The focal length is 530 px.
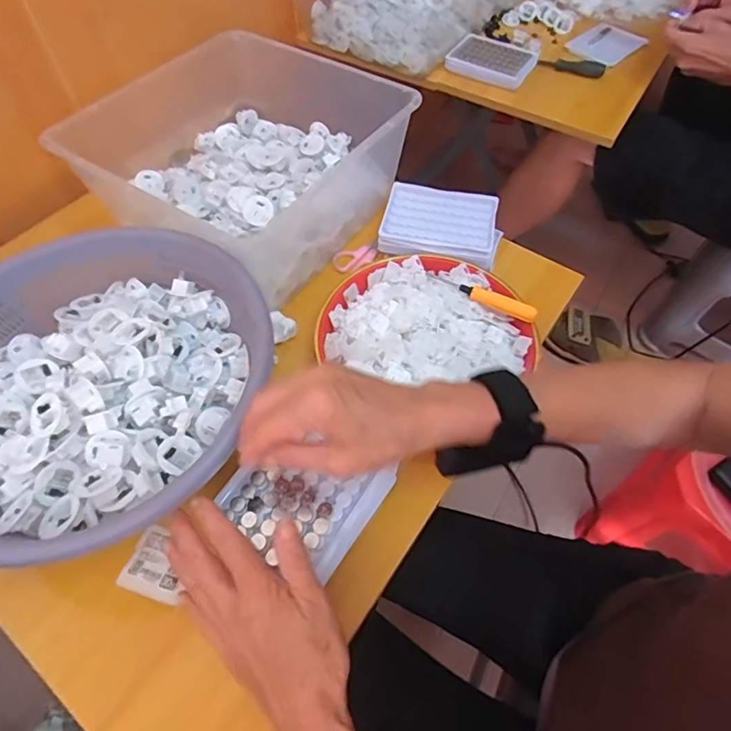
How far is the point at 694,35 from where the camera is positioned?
72.5 centimetres

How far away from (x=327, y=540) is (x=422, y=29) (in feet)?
2.710

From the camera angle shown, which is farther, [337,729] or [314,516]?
[314,516]

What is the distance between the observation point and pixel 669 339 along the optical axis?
3.489ft

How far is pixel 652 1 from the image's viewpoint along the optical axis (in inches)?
37.32

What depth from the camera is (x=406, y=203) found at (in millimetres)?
620

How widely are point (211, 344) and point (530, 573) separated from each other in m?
0.383

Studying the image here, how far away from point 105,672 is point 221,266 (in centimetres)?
32.8

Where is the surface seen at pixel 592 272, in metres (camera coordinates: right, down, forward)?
(0.544, -0.227, 1.238)

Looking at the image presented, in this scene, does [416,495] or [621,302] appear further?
[621,302]

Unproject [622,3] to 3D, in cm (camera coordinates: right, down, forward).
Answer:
(48.8, -68.9, 92.8)

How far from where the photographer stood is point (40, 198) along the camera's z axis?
0.672 m

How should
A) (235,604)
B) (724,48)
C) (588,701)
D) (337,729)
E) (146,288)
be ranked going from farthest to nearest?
1. (724,48)
2. (146,288)
3. (588,701)
4. (235,604)
5. (337,729)

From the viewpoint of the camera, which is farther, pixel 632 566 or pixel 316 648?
pixel 632 566

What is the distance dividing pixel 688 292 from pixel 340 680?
1.084m

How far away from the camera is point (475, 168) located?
111.7cm

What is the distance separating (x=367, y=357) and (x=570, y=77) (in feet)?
2.146

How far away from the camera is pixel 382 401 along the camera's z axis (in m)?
0.335

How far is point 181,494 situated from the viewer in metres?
0.377

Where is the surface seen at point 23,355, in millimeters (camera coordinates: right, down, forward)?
(-305, -11, 480)

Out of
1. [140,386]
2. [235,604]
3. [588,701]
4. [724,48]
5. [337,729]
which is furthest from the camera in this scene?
[724,48]

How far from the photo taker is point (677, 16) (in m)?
0.749

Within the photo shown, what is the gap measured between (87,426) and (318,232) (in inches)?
12.19
